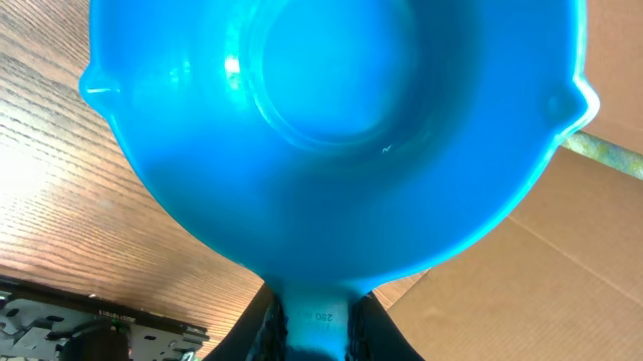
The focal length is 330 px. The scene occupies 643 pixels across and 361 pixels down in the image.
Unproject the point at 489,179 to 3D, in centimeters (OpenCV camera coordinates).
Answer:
(3.7, 0.0, 7.2)

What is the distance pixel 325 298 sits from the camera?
0.07 metres

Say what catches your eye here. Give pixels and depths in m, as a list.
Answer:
- bright blue scoop [332,131]: 0.109 m

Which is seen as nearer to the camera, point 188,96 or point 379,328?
point 379,328

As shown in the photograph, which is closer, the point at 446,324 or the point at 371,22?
the point at 371,22

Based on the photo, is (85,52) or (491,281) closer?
(85,52)

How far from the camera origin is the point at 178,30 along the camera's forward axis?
8.3cm

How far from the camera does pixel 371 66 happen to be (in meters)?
0.10

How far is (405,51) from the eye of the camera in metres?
0.10

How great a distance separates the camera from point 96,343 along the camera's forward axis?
0.33 metres

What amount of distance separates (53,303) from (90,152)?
0.541 ft

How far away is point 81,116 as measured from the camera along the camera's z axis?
0.28m

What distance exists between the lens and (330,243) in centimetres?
8.7

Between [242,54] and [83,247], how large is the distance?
34.2 cm

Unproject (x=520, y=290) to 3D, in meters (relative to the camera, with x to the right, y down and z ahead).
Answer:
(0.396, 0.219, 0.647)

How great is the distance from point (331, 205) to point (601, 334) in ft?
2.29

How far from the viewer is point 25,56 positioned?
0.24 meters

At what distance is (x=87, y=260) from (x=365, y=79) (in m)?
0.38
